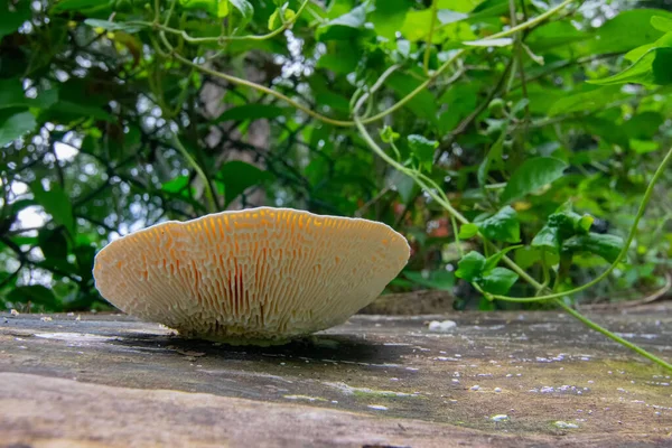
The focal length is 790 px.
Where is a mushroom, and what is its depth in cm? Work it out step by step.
Pixel: (250, 272)
Opposite edges: (95, 281), (407, 261)
Span in pixels = sqrt((407 - 95)^2 + (281 - 261)^2) = 313 px
Real span: about 9.8 cm
Distance = focal length * real span / span in pixels = 790 * 9.8 / 313 = 24.7 cm
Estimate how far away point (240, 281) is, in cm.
25.0
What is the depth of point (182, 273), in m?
0.244
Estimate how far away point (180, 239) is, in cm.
23.4
